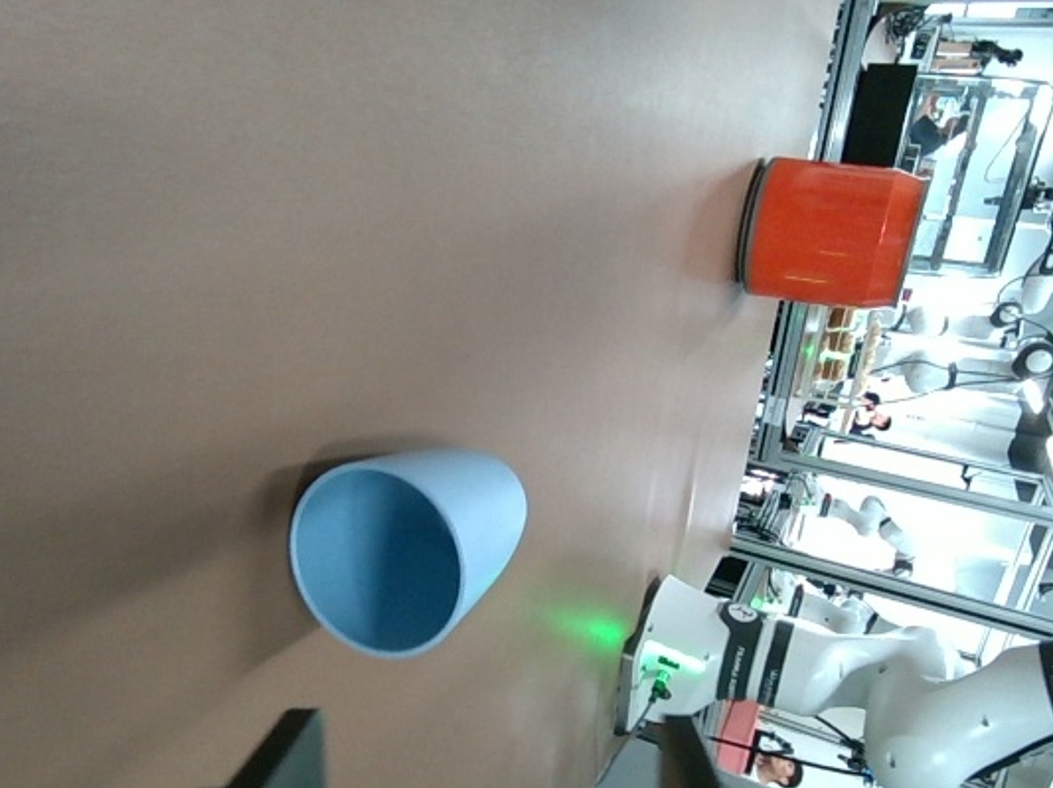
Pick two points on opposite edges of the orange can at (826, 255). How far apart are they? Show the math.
Physical size ≈ 17.4 cm
Endpoints: (822, 305), (836, 165)
Apparent size = √((836 − 822)² + (305 − 165)²) = 141 px
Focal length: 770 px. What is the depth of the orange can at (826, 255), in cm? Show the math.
Depth = focal length × physical size ÷ apparent size = 770 × 17.4 ÷ 141 = 95.0 cm
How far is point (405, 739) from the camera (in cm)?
45.0
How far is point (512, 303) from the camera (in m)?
0.447
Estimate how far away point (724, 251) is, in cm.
94.0
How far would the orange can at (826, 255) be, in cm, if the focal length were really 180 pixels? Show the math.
Depth = focal length × physical size ÷ apparent size = 180 × 17.4 ÷ 141 = 22.2 cm
